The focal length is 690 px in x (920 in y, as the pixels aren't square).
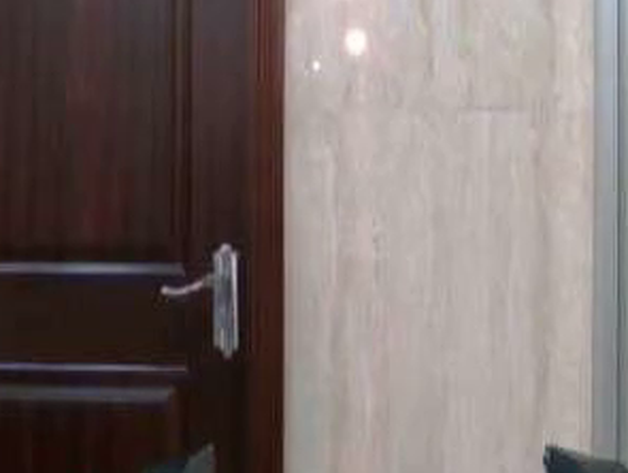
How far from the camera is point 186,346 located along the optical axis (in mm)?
1239

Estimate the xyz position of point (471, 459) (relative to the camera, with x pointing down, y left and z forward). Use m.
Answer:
(0.269, -0.255, 1.105)

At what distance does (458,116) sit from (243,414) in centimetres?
50.2

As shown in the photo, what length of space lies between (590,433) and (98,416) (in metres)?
0.841

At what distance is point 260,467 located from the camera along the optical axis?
3.649ft

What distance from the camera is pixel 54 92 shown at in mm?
1266

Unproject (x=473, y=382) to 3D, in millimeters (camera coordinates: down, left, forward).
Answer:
(176, -259, 1107)

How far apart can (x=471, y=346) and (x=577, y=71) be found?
1.238ft

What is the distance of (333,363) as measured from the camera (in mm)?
1125

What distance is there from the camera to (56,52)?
49.87 inches

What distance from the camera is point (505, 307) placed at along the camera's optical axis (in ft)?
3.629

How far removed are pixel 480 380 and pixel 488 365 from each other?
0.023m

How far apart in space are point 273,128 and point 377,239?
21.5 cm

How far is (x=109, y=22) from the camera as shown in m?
1.260

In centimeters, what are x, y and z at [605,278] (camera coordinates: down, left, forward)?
(4.9, -46.1, 106.9)

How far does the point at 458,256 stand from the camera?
3.651 feet

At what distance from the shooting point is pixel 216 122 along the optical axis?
1241 millimetres

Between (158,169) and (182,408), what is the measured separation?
321mm
